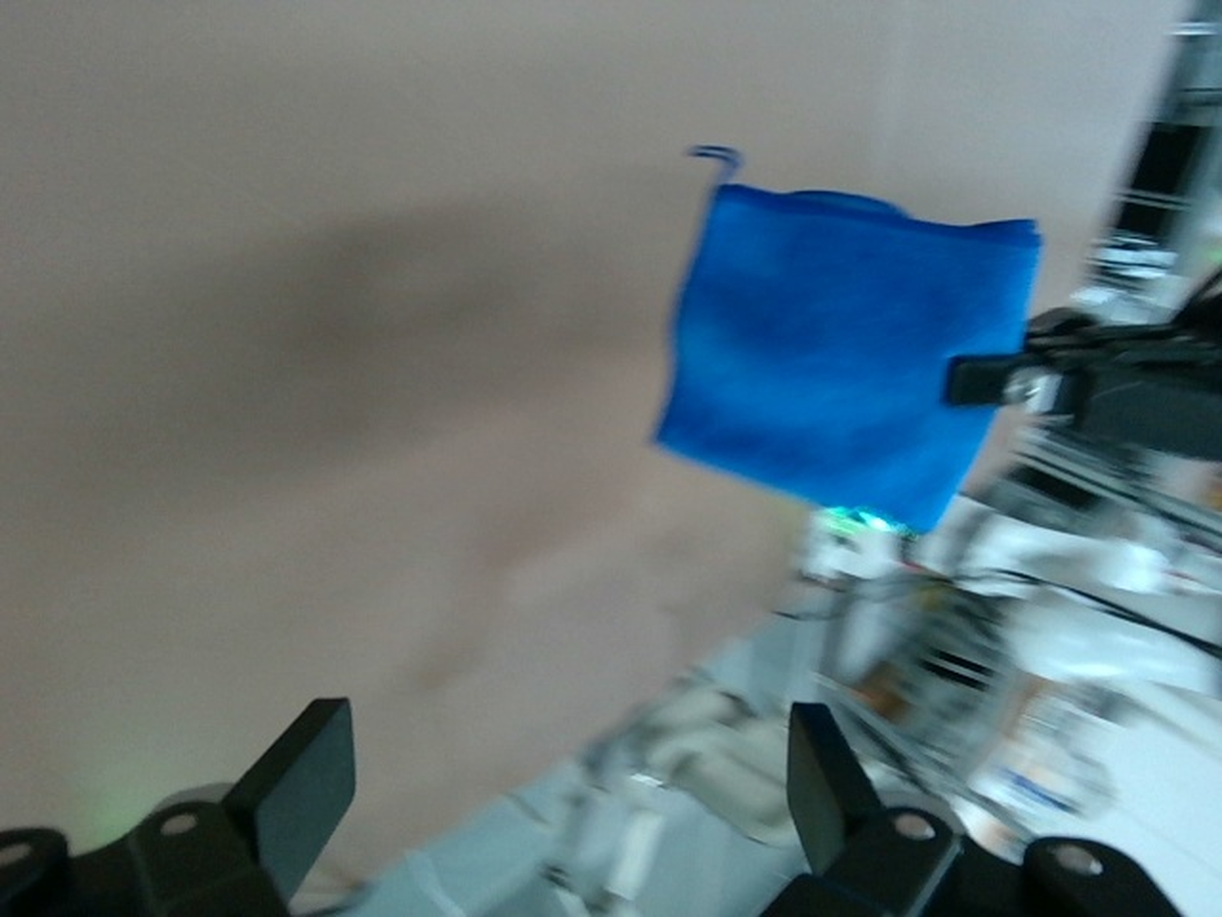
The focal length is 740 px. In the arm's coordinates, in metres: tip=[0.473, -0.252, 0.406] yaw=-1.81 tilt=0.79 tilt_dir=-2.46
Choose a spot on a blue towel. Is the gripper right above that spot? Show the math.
Blue towel: pixel (829, 306)
Where the gripper would land: (167, 306)
Gap right in the picture ≈ 0.250 m
Gap up in the picture ≈ 0.015 m
Picture right, in the arm's axes = (cos(yaw), sin(yaw)) = (cos(-1.81), sin(-1.81)) = (-0.237, -0.972)
Picture up, in the arm's axes = (-sin(yaw), cos(yaw)) = (0.972, -0.237)
Move = gap right · picture right + gap up · picture up = 0.250 · (-0.237, -0.972) + 0.015 · (0.972, -0.237) = (-0.045, -0.247) m
New position = tip + move = (0.473, -0.252) + (-0.045, -0.247) = (0.428, -0.499) m
Length of the move = √((-0.045)² + (-0.247)²) = 0.251 m
Lined up (within 0.02 m)? 0.251 ≥ 0.02, so no
